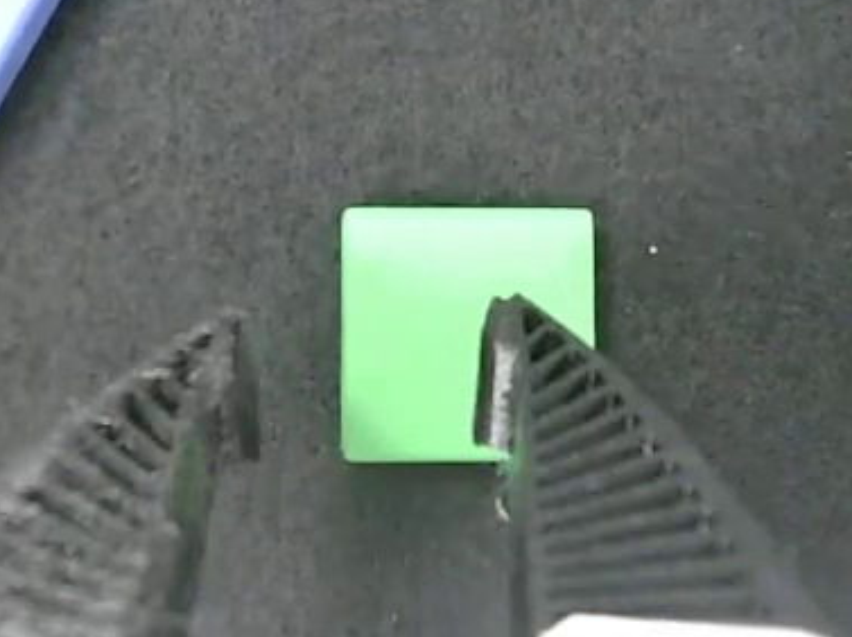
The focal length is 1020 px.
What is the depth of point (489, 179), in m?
0.153
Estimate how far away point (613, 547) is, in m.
0.091
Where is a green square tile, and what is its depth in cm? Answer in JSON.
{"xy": [466, 292], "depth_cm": 14.4}
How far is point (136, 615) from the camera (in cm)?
8.5
